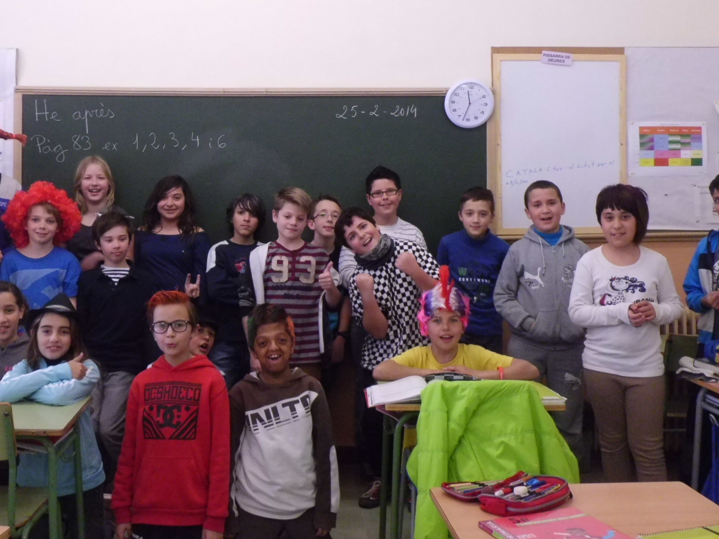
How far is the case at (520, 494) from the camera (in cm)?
199.7
